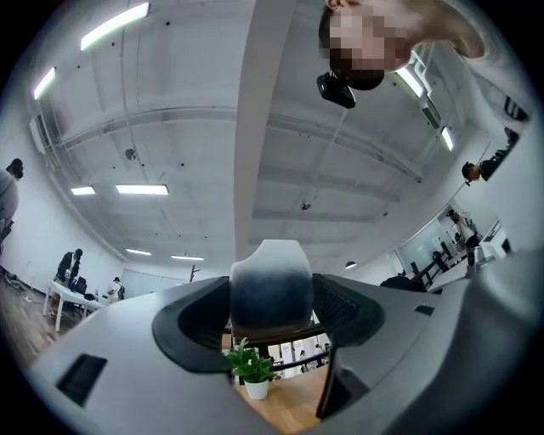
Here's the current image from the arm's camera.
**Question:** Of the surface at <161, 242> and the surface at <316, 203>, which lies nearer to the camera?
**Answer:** Looks like the surface at <316, 203>.

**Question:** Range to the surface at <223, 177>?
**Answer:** Maybe 9.1 ft.

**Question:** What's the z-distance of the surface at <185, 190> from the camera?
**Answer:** Depth: 9.5 ft.

